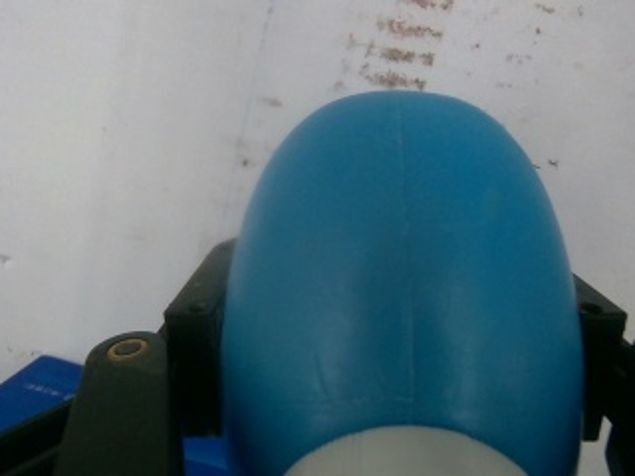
Query: Need the closer of the point at (70,381) and the point at (383,46) to the camera.
Result: point at (383,46)
Query: In the actual world, the point at (94,94) is how far from the point at (112,296) (meters)?
Result: 0.108
Query: What's the camera's distance to the point at (135,379) (meters)?
Result: 0.066
Query: camera to the point at (112,296) distance pls
(Unit: meters)
Result: 0.245
Query: Between the point at (94,94) and the point at (58,326), which is nearer the lens?
Result: point at (94,94)
Query: Estimate the distance that separates the point at (135,379) and the point at (58,326). (Unit: meters)
Result: 0.226
